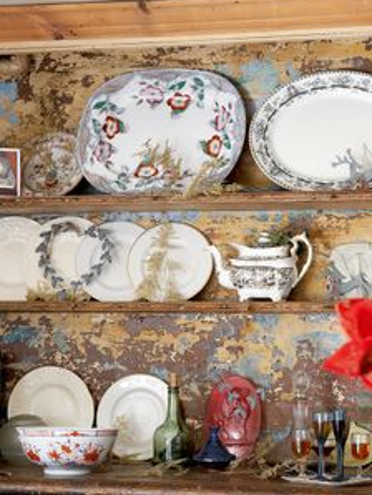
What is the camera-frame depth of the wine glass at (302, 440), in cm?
324.6
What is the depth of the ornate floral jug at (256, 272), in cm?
337.1
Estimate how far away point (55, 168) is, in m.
3.64
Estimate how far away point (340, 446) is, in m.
3.06
